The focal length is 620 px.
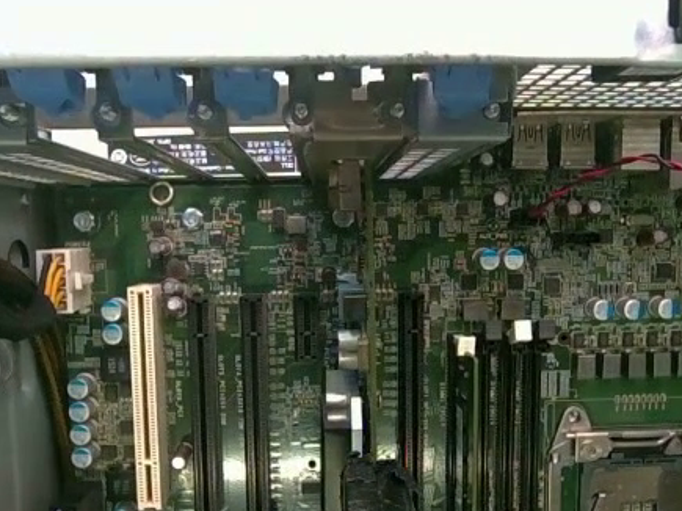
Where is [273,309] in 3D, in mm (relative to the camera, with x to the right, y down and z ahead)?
(-26, 21, 242)

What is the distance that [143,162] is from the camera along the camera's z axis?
0.609 feet

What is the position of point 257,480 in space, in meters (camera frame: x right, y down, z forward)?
(-0.033, 0.090, 0.243)

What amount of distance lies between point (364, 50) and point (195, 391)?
0.179 metres

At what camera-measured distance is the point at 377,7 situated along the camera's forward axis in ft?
0.301

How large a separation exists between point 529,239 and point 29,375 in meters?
0.198

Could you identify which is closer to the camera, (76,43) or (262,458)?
(76,43)

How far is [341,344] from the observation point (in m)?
0.184

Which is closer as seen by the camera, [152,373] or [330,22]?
[330,22]

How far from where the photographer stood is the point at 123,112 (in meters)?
0.131

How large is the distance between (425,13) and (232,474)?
0.202 m

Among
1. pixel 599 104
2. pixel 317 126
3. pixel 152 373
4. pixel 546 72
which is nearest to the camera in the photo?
pixel 317 126

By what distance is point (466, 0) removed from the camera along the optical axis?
0.092m

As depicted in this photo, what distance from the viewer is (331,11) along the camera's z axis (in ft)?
0.302

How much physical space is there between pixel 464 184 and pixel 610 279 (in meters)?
0.071

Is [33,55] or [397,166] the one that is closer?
[33,55]

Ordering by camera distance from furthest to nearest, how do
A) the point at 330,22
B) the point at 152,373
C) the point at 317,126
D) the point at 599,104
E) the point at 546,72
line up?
the point at 152,373
the point at 599,104
the point at 546,72
the point at 317,126
the point at 330,22

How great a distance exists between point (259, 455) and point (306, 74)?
0.164m

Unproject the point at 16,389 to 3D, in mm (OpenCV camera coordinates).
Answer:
(-116, 48, 217)

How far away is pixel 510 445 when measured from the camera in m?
0.246

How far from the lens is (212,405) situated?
24.1 centimetres

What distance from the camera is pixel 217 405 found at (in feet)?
0.793

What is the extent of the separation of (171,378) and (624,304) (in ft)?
0.594
